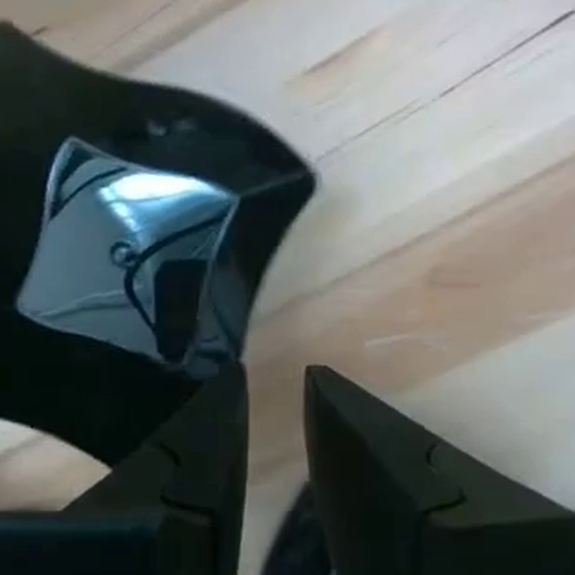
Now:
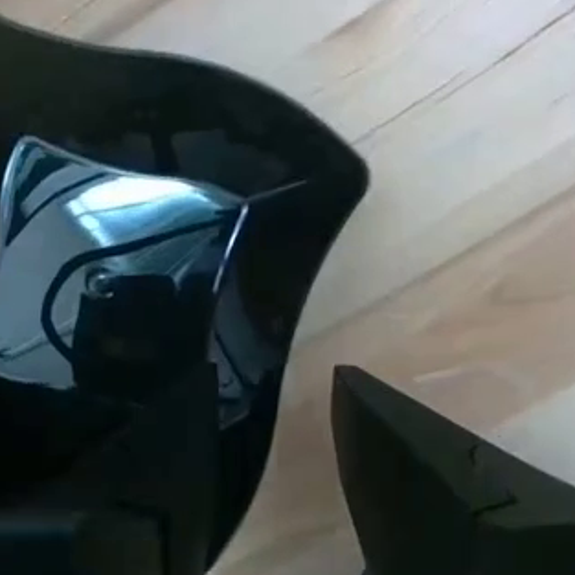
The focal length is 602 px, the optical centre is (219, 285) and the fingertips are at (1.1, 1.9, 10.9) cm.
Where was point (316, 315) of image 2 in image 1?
[286, 288]
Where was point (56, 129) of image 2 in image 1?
[91, 133]
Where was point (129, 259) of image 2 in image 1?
[148, 237]
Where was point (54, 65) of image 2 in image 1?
[91, 89]
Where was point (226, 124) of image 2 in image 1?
[217, 136]
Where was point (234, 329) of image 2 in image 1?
[226, 295]
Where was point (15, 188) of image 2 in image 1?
[58, 177]
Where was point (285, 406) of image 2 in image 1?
[254, 364]
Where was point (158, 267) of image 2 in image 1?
[173, 246]
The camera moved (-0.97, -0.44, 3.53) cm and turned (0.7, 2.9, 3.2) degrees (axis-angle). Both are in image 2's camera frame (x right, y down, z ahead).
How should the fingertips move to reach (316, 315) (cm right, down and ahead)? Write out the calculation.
Same point in image 1: (286, 288)
Lens distortion: small
With the camera's turn undone = (286, 288) rotated by (-0.7, -2.9, -3.2) degrees = (256, 292)
Parallax in x = 256 − 316 = -60 px
Pixels from centre = 256 − 219 = 37 px
Depth = (focal length × move right − pixels from centre × move ahead) / parallax = (602 × (-0.97) − 37 × 3.53) / (-60) = (-583.94 − 130.61) / (-60) = -714.55 / (-60) = 11.9 cm
Right of the camera = (x − centre x) × depth / focal length = (316 − 219) × 11.9 / 602 = 1.9 cm
Down from the camera = (y − centre y) × depth / focal length = (315 − 285) × 11.9 / 602 = 0.6 cm
Offset = (right, down, depth) − fingertips = (1.9, 0.6, 11.9) − (1.1, 1.9, 10.9) = (0.8, -1.3, 1.0) cm
Is that point where the fingertips would close? maybe
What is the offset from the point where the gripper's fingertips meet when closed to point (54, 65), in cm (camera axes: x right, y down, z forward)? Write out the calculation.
Same point in image 1: (91, 89)
Lens distortion: small
With the camera's turn undone = (91, 89) rotated by (-0.7, -2.9, -3.2) degrees = (49, 103)
Parallax in y = 103 − 65 = 38 px
Pixels from centre = 103 − 285 = -182 px
Depth = (focal length × move down − pixels from centre × move ahead) / parallax = (602 × (-0.44) − (-182) × 3.53) / 38 = (-264.88 − (-642.46)) / 38 = 377.58 / 38 = 9.9 cm
Right of the camera = (x − centre x) × depth / focal length = (54 − 219) × 9.9 / 602 = -2.7 cm
Down from the camera = (y − centre y) × depth / focal length = (65 − 285) × 9.9 / 602 = -3.6 cm
Offset = (right, down, depth) − fingertips = (-2.7, -3.6, 9.9) − (1.1, 1.9, 10.9) = (-3.8, -5.5, -1.0) cm
Is that point where the fingertips would close? no
